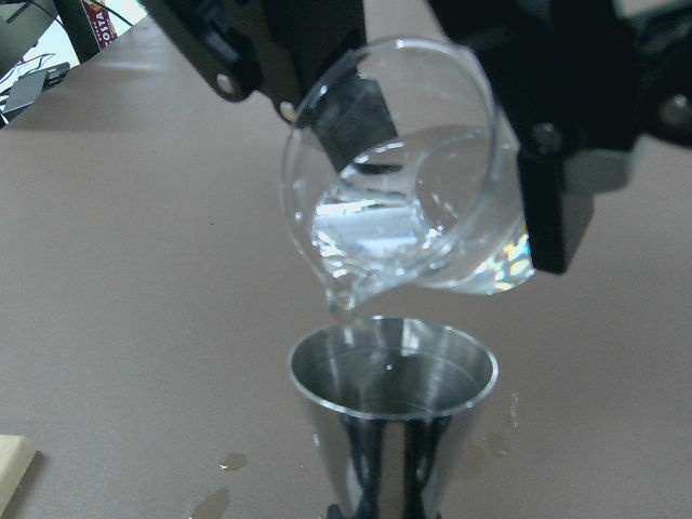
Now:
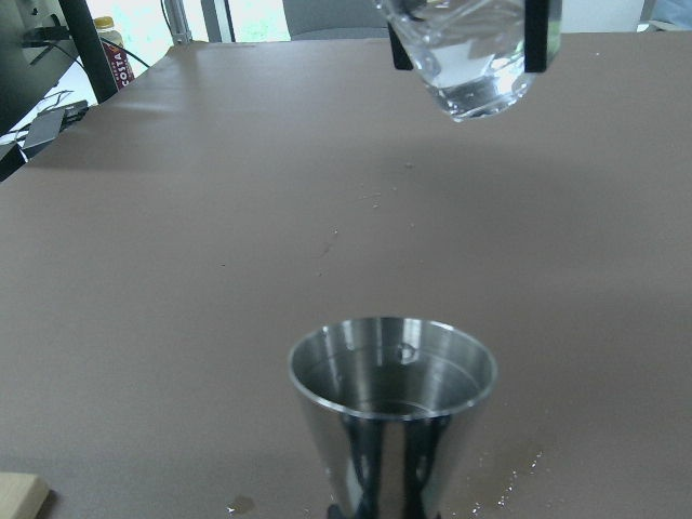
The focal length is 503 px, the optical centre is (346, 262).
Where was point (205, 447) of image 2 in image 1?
[196, 405]
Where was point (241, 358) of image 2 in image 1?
[232, 317]
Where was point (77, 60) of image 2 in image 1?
[57, 18]
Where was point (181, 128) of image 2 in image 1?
[166, 87]
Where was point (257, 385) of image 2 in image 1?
[249, 343]
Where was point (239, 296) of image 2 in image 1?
[229, 256]
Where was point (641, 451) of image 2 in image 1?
[641, 402]
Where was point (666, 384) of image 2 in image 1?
[667, 335]
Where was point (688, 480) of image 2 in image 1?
out of view
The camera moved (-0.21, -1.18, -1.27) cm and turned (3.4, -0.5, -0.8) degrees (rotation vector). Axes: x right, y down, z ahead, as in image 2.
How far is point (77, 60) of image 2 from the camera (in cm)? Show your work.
Same point in image 1: (57, 18)
Lens distortion: small
Without the rotation = (57, 18) rotated by (-3.4, 0.5, 0.8) degrees = (73, 51)
Disparity in y = 51 − 60 = -9 px, too small to triangulate
Estimated depth ≈ 90.6 cm
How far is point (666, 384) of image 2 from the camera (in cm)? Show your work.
Same point in image 1: (667, 335)
Lens distortion: small
Without the rotation = (667, 335) rotated by (-3.4, 0.5, 0.8) degrees = (675, 371)
Disparity in y = 371 − 384 = -13 px
Pixels from centre = 371 − 262 = 109 px
Depth = (focal length × move down − pixels from centre × move ahead) / disparity = (503 × (-1.18) − 109 × (-1.27)) / (-13) = (-593.54 − (-138.43)) / (-13) = -455.11 / (-13) = 35.0 cm
